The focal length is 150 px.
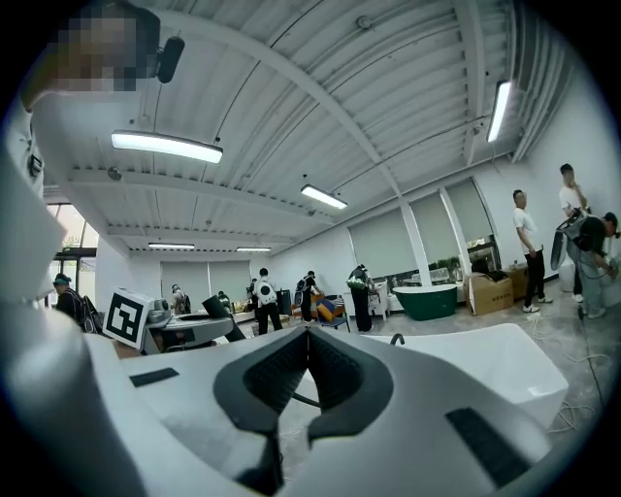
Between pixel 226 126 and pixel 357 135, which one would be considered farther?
pixel 357 135

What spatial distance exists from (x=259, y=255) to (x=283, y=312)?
6.847 feet

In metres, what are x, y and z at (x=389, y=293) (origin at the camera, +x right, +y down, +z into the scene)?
(1.893, 0.981, 3.217)

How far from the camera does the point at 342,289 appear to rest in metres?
4.006

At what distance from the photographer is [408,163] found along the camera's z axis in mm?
2088

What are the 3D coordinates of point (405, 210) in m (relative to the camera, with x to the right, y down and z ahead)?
(2.139, -0.971, 2.928)

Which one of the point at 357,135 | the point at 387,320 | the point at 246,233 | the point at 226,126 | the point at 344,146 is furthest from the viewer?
the point at 246,233

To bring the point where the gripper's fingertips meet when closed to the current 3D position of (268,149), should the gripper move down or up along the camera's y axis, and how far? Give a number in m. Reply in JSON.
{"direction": "up", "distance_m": 1.313}

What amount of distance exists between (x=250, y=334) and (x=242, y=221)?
9.336 feet

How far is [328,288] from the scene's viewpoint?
4301mm

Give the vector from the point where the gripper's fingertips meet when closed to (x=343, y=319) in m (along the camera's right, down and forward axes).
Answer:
(0.546, 1.073, 2.204)

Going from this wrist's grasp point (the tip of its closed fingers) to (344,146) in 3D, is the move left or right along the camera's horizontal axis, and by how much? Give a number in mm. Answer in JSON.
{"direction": "right", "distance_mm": 461}

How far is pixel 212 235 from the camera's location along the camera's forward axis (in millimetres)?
3181

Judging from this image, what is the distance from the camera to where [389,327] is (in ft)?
7.619

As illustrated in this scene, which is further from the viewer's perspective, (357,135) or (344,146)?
(344,146)

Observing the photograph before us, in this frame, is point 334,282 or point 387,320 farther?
point 334,282

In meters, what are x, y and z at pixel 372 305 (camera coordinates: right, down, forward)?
(1.302, 1.116, 2.892)

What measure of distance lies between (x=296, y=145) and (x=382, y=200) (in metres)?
2.353

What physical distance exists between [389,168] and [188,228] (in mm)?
4335

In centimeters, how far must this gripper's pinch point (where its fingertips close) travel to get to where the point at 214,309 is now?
18.4

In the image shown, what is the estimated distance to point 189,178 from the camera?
1545 mm

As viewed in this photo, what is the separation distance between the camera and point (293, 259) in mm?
5165

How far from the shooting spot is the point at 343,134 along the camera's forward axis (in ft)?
4.871

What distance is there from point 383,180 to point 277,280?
15.707 ft

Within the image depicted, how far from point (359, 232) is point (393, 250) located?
101.0 cm

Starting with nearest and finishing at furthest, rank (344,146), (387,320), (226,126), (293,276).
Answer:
(226,126) < (344,146) < (387,320) < (293,276)

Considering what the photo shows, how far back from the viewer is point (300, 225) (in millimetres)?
4042
